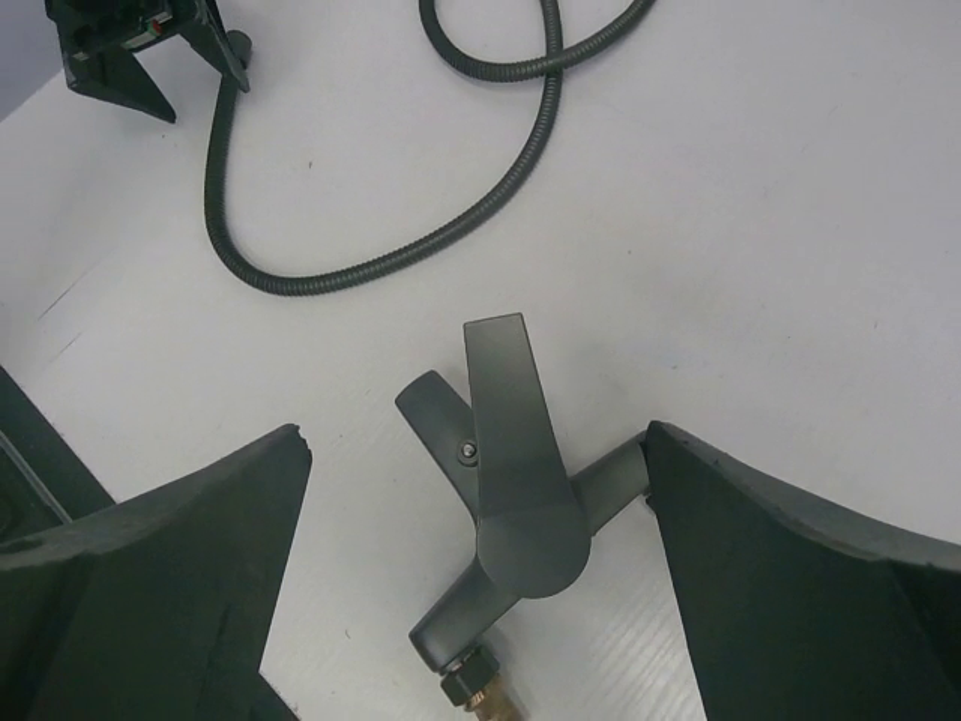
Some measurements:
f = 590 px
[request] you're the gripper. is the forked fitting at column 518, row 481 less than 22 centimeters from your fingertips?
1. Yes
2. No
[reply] 1.
